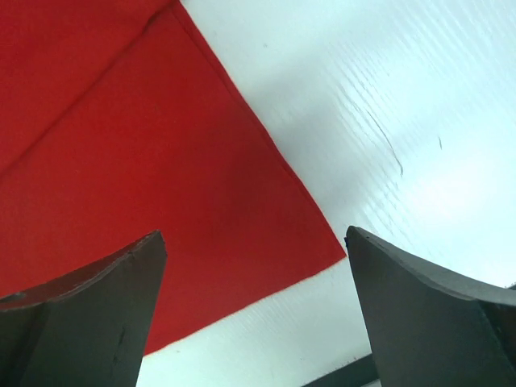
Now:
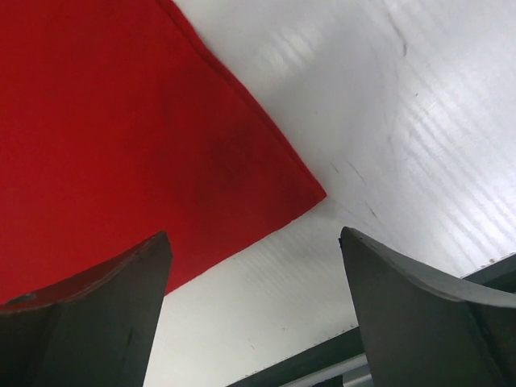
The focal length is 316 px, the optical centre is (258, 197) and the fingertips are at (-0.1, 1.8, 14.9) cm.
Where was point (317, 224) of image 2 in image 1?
[340, 278]
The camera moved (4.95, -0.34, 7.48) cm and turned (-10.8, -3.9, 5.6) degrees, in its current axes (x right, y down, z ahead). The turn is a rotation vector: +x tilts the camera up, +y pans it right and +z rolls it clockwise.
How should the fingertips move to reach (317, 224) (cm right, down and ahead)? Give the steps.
Same point in image 1: (340, 278)
Lens distortion: small
Without the rotation = (340, 278) rotated by (10.8, 3.9, -5.6) degrees = (365, 209)
Parallax in x = 365 - 317 = 48 px
Pixels from centre = 365 - 258 = 107 px
Depth = (focal length * move right - pixels from centre * move ahead) / parallax = (316 * 4.95 - 107 * 7.48) / 48 = (1564.2 - 800.36) / 48 = 763.84 / 48 = 15.9 cm
Right of the camera = (x - centre x) * depth / focal length = (317 - 258) * 15.9 / 316 = 3.0 cm
Down from the camera = (y - centre y) * depth / focal length = (224 - 197) * 15.9 / 316 = 1.4 cm
Offset = (right, down, depth) - fingertips = (3.0, 1.4, 15.9) - (-0.1, 1.8, 14.9) = (3.1, -0.4, 1.0) cm
Between the fingers? maybe
